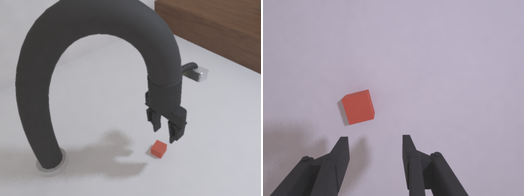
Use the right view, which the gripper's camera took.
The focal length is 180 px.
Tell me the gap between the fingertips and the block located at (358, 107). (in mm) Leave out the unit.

89

